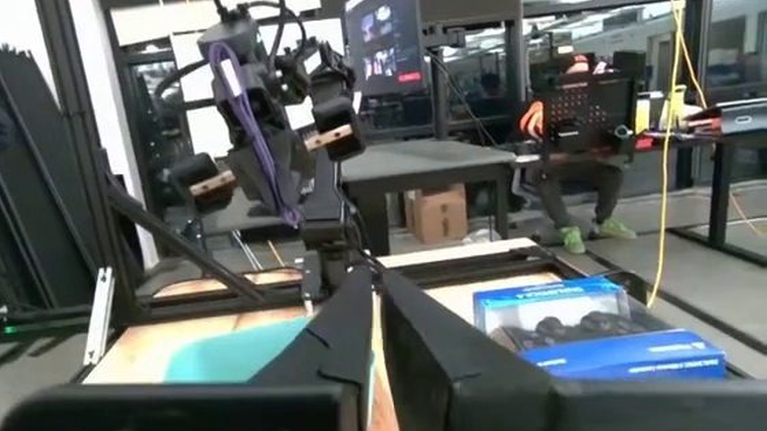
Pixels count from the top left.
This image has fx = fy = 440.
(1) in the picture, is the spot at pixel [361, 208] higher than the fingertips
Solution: Yes.
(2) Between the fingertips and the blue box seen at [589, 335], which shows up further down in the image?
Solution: The blue box seen at [589, 335] is further down in the image.
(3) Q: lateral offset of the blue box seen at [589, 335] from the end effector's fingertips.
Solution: Best guess: 250 mm right.
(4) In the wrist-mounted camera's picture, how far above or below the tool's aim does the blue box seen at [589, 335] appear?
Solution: Target offset 223 mm down.
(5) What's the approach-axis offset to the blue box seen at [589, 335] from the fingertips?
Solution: That'd be 283 mm.
